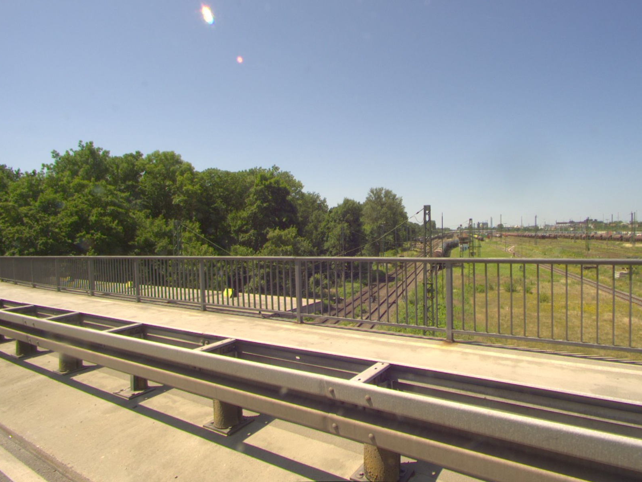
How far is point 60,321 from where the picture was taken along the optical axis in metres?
4.57

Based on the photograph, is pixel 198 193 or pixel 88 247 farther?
pixel 198 193

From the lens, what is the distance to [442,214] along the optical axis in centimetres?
5214

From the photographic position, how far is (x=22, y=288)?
523 inches

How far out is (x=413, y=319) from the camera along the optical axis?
39.7 meters

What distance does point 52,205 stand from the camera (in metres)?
44.7

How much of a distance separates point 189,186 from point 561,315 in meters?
52.5

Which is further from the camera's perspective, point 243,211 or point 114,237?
point 243,211

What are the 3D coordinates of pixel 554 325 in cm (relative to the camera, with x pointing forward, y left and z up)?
(3803, -2336, -818)

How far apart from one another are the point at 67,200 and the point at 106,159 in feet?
63.2

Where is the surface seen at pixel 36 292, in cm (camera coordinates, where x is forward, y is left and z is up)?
(1181, 819, -144)

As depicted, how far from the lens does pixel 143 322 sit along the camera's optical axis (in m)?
6.83

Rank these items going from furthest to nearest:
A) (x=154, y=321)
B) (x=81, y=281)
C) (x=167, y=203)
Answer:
(x=167, y=203), (x=81, y=281), (x=154, y=321)

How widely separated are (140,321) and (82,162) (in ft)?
206

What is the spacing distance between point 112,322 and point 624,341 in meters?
39.1

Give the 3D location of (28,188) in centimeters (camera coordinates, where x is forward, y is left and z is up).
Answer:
(4414, 3123, 533)

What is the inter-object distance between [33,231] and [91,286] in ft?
115

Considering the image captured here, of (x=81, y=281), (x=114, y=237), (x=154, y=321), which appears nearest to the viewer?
(x=154, y=321)

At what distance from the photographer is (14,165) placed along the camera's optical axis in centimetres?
5984

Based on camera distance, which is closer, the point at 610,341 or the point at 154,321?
the point at 154,321

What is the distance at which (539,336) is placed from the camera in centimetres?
3431

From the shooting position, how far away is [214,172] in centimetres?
7454

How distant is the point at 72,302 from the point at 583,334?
130 ft
